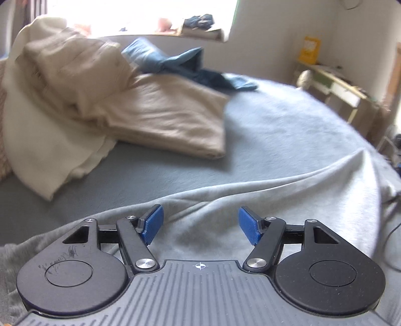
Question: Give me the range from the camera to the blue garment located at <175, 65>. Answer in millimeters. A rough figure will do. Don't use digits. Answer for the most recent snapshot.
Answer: three hundred ninety-seven millimetres

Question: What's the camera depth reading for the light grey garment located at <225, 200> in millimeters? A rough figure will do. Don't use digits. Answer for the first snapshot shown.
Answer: two hundred nineteen millimetres

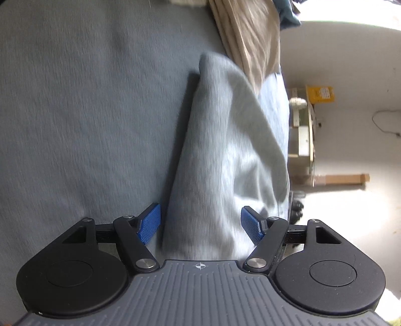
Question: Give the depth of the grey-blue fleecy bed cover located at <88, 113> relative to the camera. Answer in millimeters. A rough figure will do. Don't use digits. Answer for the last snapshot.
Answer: one hundred one millimetres

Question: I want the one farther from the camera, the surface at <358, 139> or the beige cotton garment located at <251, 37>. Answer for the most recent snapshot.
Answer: the surface at <358, 139>

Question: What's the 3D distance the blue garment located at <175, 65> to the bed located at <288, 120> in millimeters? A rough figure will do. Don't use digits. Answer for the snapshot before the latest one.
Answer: three hundred sixty-six millimetres

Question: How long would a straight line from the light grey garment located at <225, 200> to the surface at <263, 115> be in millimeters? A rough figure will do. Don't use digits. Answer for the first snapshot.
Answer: three hundred eighty-six millimetres

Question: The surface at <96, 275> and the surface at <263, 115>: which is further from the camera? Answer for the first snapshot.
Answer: the surface at <263, 115>

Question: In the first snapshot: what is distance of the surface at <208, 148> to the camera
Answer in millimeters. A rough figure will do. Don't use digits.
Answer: three hundred eight millimetres

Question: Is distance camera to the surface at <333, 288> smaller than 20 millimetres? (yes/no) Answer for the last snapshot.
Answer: no

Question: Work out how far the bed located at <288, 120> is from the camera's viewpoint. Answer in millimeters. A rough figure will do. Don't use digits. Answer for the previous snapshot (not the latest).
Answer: five hundred thirty-two millimetres

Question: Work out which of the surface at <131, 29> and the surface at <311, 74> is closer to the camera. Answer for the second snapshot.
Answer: the surface at <131, 29>

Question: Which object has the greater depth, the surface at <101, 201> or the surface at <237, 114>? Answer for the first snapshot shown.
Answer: the surface at <237, 114>

